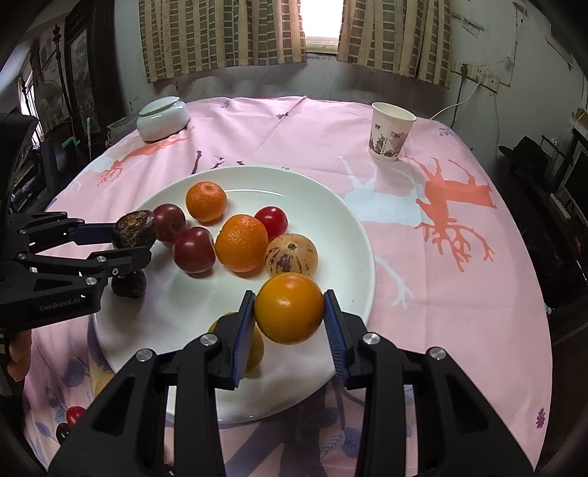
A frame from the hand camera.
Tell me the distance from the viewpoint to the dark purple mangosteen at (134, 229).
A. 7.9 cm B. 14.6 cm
B.
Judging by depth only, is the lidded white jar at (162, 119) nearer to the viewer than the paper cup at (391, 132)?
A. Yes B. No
B.
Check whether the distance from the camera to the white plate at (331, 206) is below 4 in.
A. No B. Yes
A.
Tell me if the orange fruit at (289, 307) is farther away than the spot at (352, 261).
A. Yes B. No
B.
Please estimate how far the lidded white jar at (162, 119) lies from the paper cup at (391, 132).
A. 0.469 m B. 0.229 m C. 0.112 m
A.
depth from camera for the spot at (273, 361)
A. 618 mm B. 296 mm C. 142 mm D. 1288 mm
C.
